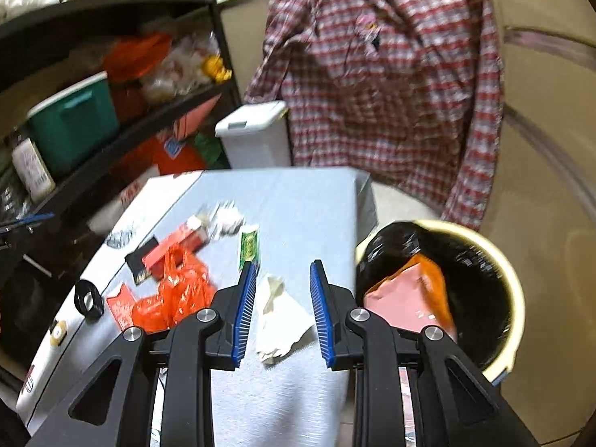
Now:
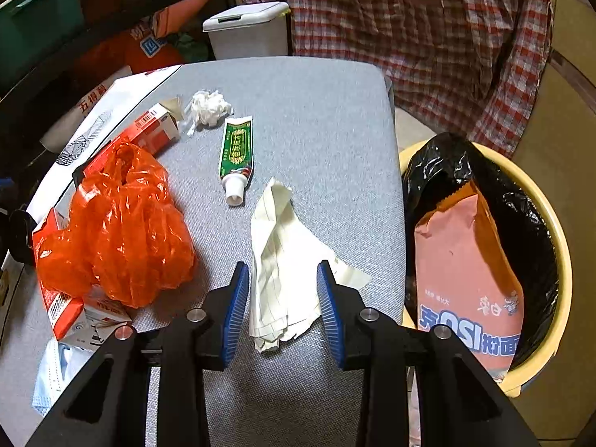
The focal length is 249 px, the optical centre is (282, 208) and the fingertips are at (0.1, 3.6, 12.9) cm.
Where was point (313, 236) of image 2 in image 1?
[296, 303]
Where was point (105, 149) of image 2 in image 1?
[154, 244]
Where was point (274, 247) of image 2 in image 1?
[270, 309]
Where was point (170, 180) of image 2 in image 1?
[206, 270]
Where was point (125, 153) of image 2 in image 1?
[176, 252]
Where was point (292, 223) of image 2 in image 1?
[282, 295]
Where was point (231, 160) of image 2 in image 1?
[246, 258]
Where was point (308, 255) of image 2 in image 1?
[291, 313]
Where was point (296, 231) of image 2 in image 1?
[284, 300]
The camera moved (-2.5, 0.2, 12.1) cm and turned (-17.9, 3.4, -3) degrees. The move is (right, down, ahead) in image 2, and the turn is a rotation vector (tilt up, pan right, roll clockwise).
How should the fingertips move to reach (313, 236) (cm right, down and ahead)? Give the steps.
Match in image 1: (296, 303)
Lens distortion: small
Without the rotation = (296, 303) rotated by (17.9, -3.4, 3) degrees = (278, 221)
Disparity in x = 278 - 313 = -35 px
Pixels from centre = 278 - 282 = -4 px
Depth = (focal length * move right - pixels from centre * move ahead) / disparity = (249 * (-2.5) - (-4) * 12.1) / (-35) = (-622.5 - (-48.4)) / (-35) = -574.1 / (-35) = 16.4 cm
Right of the camera = (x - centre x) * depth / focal length = (313 - 282) * 16.4 / 249 = 2.0 cm
Down from the camera = (y - centre y) * depth / focal length = (236 - 208) * 16.4 / 249 = 1.8 cm
From the fingertips = (right, down, depth) - fingertips = (2.0, 1.8, 16.4) - (0.1, 3.6, 12.9) = (1.9, -1.8, 3.5) cm
Between the fingers? no
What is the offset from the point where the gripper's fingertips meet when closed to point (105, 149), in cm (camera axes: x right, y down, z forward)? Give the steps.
Match in image 1: (154, 244)
Lens distortion: too large to triangulate
Estimated depth ~ 19.6 cm
Right of the camera ~ -17.5 cm
Down from the camera ~ -5.9 cm
From the fingertips = (right, down, depth) - fingertips = (-17.5, -5.9, 19.6) - (0.1, 3.6, 12.9) = (-17.6, -9.5, 6.7) cm
Between the fingers? no
